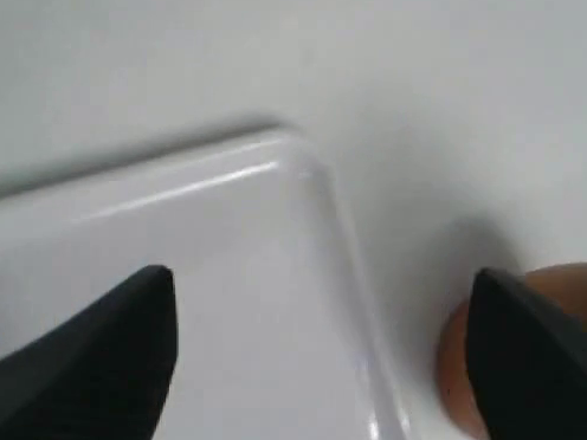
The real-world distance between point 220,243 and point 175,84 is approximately 3.3 inches.
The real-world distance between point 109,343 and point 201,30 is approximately 9.6 inches.
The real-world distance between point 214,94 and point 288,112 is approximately 1.6 inches.
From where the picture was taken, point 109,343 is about 3.5 inches away.
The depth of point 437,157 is 13.4 inches.
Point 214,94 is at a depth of 11.9 inches.
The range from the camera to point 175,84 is 11.6 inches.
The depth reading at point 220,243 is 11.5 inches.
